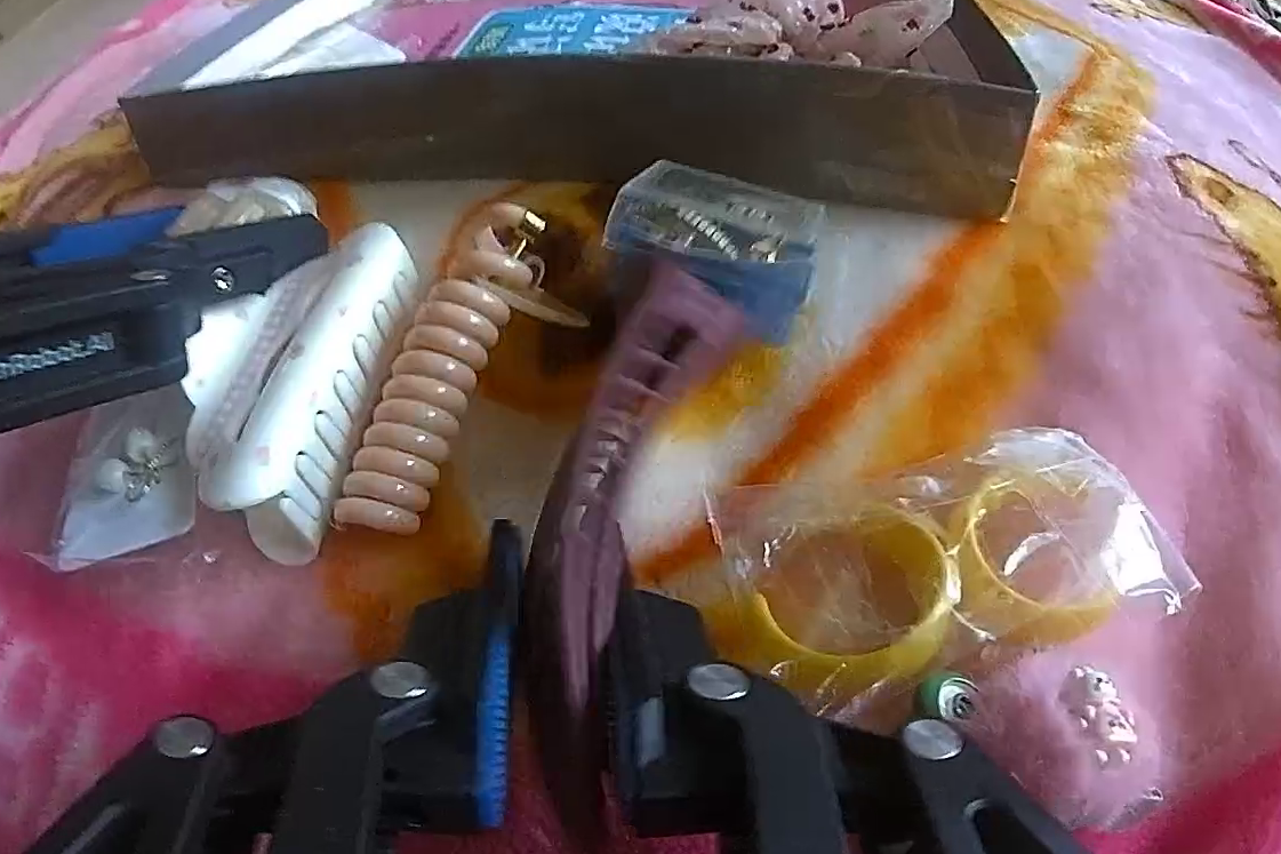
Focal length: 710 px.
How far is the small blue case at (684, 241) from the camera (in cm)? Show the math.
Actual size ≈ 4.4 cm
Opposite edges: (608, 219), (812, 280)
Size in pixels = √((812 − 608)² + (280 − 219)²) = 213 px
Distance from the camera = focal length × actual size ÷ size in pixels = 710 × 4.4 ÷ 213 = 14.7 cm
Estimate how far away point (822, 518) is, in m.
0.121
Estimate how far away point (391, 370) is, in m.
0.144
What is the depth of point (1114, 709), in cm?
6.4
